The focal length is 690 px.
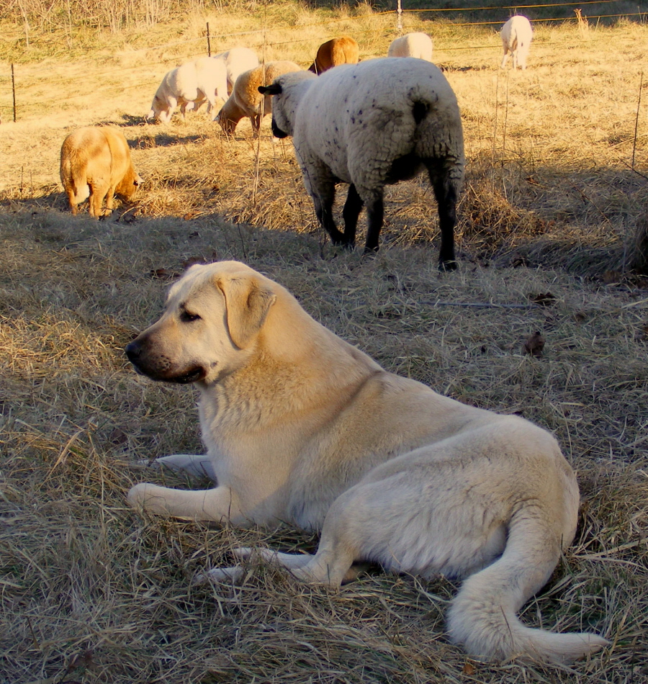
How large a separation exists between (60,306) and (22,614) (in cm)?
332

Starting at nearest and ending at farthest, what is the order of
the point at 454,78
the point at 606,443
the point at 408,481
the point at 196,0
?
the point at 408,481
the point at 606,443
the point at 454,78
the point at 196,0

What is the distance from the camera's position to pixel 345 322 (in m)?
5.07

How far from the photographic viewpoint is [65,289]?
5.69 metres

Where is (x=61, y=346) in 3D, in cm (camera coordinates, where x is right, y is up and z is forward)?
(-176, -3, 464)

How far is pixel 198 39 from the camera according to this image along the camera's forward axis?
26.1 meters

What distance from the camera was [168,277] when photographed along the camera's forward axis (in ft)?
20.3

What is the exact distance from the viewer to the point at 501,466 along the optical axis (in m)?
2.45

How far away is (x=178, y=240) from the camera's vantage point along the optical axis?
25.7 ft

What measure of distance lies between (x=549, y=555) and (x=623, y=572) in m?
0.40

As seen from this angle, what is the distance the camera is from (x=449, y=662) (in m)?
2.10

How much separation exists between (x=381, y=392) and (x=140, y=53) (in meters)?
26.3

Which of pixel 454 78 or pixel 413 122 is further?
pixel 454 78

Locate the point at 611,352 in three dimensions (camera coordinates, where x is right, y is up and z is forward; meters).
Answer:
(1.84, -0.07, 4.44)

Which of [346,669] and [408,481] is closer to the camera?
[346,669]

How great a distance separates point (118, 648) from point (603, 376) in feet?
10.2

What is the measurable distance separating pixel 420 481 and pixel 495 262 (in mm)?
5047

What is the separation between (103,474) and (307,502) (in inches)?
37.7

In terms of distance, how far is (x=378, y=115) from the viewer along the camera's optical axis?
20.3 feet

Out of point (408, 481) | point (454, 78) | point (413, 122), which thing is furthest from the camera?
point (454, 78)

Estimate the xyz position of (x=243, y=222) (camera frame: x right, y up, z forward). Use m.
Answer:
(-1.02, 1.52, 8.79)

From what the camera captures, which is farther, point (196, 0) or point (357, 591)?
point (196, 0)

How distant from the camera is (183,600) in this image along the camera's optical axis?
2.44m
